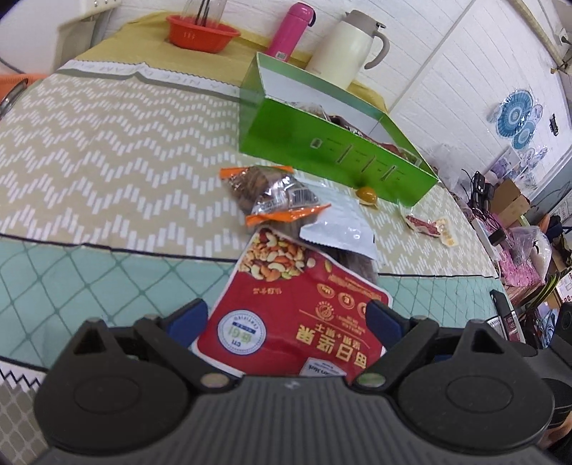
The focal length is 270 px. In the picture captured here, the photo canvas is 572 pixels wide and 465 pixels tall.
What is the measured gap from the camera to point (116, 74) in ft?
0.85

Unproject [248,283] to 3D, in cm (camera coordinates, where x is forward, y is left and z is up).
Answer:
(17.4, 3.1, -3.1)

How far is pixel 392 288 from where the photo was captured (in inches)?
10.00

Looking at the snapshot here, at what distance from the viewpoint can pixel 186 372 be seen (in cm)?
6.1

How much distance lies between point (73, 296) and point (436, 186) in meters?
0.69

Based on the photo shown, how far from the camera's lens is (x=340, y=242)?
8.08 inches

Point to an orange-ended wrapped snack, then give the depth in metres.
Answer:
[271,195], 0.193 metres

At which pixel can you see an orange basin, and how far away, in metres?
(201, 34), 0.407 metres

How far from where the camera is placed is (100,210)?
0.15 m

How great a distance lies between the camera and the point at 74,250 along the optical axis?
0.415ft

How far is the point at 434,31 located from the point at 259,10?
1.895 feet

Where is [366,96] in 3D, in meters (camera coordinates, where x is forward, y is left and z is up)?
(0.767, -0.235, 0.465)

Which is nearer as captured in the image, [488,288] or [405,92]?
[488,288]

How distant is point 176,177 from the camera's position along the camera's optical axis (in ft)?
0.67

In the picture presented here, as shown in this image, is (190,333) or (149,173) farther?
(149,173)

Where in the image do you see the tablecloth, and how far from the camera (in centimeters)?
(107,142), 18.8 centimeters

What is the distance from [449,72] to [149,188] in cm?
105.9

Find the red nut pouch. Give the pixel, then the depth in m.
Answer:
(296,304), 0.172 m

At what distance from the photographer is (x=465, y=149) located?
1072mm

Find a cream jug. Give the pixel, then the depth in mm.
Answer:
(350, 49), 556 mm

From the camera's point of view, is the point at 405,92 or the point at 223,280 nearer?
the point at 223,280

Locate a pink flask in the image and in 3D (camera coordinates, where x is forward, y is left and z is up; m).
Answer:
(291, 28), at (0.519, 0.008, 0.527)

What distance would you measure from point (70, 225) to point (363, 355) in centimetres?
22.3
